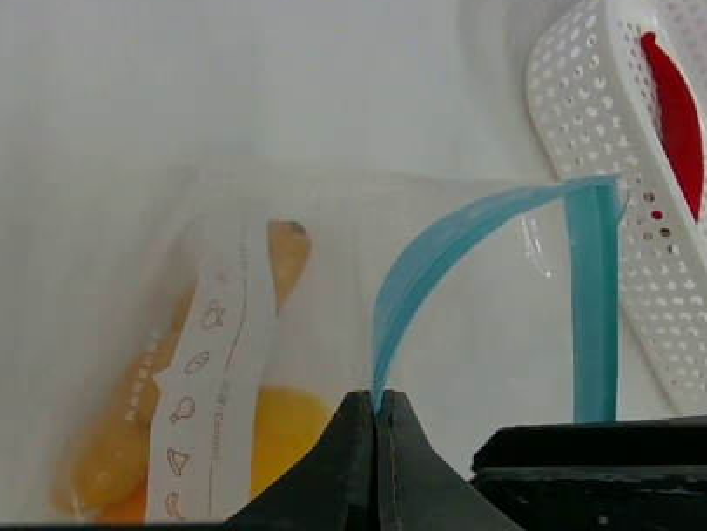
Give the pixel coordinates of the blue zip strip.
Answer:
(415, 279)

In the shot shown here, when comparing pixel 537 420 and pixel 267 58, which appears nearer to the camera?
pixel 267 58

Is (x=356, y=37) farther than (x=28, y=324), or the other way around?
(x=356, y=37)

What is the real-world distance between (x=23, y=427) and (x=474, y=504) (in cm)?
21.9

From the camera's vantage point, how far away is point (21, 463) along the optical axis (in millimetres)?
248

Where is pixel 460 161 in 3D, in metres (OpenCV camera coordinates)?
(0.062, -0.060, 0.399)

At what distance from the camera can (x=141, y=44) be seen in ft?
1.005

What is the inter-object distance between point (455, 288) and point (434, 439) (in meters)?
0.085

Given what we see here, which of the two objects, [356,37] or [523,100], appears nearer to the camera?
[356,37]

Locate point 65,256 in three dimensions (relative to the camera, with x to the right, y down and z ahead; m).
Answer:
(-0.113, -0.003, 0.271)

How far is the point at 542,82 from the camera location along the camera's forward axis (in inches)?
16.29

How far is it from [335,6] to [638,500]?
0.315m

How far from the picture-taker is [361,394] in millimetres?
143

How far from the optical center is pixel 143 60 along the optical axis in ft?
1.000

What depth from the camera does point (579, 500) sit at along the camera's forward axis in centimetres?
12.1

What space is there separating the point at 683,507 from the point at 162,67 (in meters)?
0.274

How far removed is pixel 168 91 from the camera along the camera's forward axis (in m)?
0.309

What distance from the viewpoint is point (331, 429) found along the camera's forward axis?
4.61 inches
